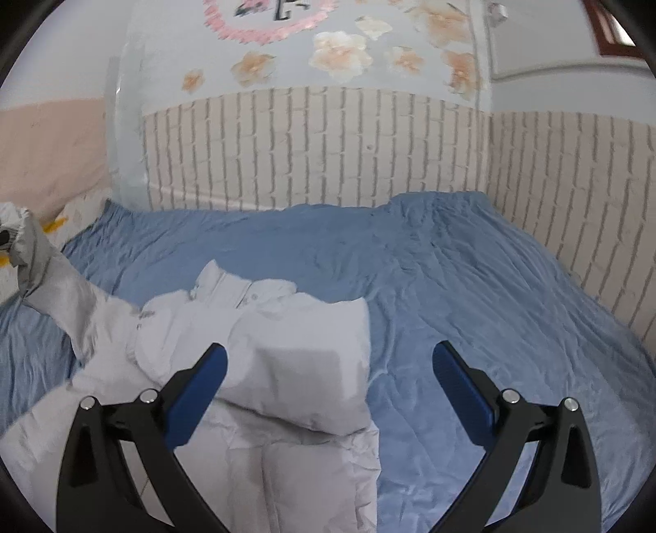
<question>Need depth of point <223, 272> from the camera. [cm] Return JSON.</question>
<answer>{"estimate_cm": 49.8}</answer>
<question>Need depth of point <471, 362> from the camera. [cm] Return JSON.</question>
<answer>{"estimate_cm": 39.7}</answer>
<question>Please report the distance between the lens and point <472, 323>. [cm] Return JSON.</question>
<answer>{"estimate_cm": 49.3}</answer>
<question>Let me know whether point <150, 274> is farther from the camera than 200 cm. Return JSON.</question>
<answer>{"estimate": false}</answer>
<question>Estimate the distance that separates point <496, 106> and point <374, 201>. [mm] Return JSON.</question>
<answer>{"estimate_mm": 927}</answer>
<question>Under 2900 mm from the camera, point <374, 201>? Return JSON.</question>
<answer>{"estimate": true}</answer>
